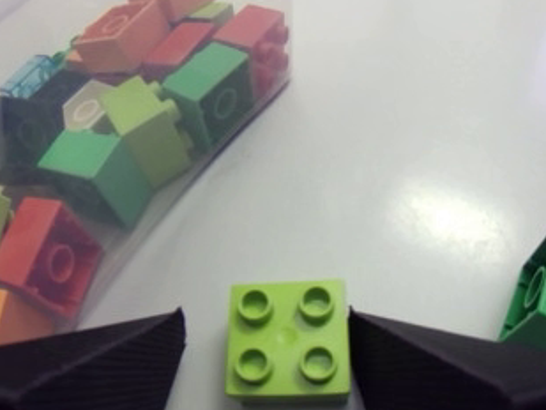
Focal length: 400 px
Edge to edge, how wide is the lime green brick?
31 millimeters.
